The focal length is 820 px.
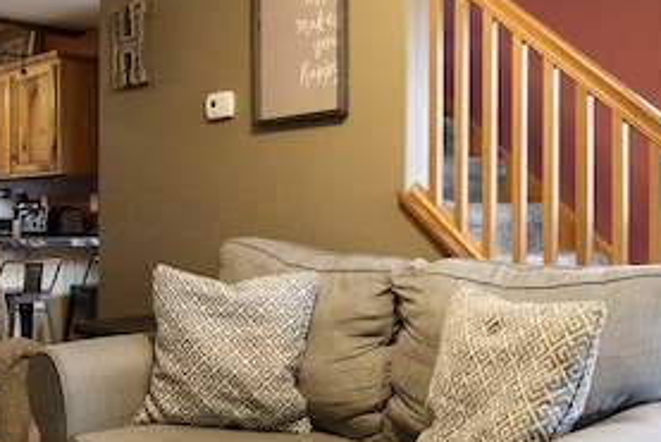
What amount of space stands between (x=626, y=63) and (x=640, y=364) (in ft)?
6.57

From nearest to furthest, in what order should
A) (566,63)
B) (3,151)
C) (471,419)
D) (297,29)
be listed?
(471,419) < (566,63) < (297,29) < (3,151)

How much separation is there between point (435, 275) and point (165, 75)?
2055mm

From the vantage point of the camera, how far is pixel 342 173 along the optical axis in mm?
3145

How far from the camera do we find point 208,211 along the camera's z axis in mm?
3681

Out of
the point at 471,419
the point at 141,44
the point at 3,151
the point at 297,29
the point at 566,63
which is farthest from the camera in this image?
the point at 3,151

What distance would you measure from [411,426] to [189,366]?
633 millimetres

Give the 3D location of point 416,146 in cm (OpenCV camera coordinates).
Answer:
(30, -26, 299)

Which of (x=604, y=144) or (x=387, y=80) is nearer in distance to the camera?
(x=387, y=80)

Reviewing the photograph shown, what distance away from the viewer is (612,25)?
3.54 meters

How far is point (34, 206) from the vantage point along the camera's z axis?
22.2ft

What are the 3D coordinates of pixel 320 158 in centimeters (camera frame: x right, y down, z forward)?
(-5, -24, 322)

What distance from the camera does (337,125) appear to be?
3149 mm

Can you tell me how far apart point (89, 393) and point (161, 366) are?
0.71ft

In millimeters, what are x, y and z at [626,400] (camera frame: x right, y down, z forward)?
(618, 379, 1830)

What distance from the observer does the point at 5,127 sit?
6585 millimetres

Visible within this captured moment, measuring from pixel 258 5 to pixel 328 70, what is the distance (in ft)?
1.60

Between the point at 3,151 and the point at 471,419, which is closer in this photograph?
the point at 471,419

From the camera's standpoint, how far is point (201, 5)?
3652 mm

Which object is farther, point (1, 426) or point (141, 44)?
point (141, 44)

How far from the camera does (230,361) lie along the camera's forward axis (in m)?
2.30

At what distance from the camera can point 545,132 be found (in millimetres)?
2623

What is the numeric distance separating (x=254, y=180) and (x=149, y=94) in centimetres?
85
